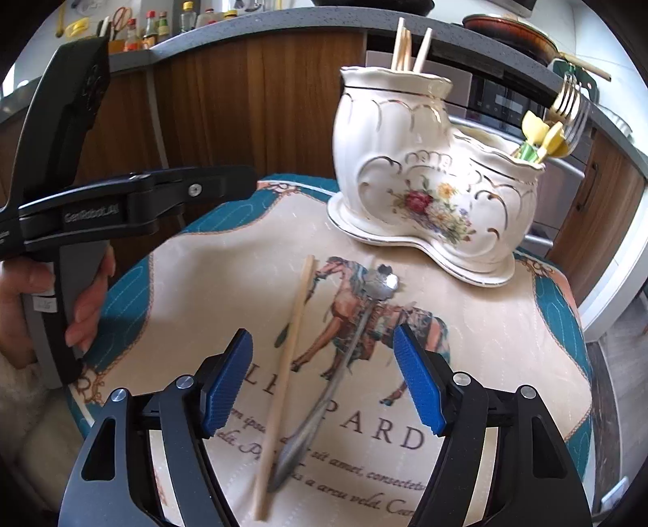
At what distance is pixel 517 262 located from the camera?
0.209 meters

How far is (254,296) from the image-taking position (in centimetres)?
18.0

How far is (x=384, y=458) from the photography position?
0.100m

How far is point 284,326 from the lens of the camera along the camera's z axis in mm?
162

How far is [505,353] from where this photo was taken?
0.457 ft

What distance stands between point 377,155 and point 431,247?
0.289 feet

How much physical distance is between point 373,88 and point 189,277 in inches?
7.95

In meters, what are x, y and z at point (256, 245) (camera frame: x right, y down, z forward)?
(-0.062, -0.021, 0.223)

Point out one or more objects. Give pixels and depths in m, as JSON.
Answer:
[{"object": "metal spoon", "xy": [344, 365], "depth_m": 0.143}, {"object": "single wooden chopstick", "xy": [286, 353], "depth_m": 0.148}, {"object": "white ceramic two-pot holder", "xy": [429, 174], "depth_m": 0.149}, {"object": "cloth", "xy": [486, 345], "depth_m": 0.146}]

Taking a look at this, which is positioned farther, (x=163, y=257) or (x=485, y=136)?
(x=163, y=257)

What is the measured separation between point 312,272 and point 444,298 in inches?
4.24

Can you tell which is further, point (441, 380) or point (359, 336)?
point (359, 336)

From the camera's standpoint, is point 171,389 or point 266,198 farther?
point 266,198

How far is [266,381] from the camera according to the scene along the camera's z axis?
0.437 ft

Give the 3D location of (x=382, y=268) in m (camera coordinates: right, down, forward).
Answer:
(0.045, 0.000, 0.192)

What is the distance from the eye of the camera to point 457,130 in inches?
5.27

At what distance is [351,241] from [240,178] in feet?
0.445

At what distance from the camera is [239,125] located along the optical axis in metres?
0.432
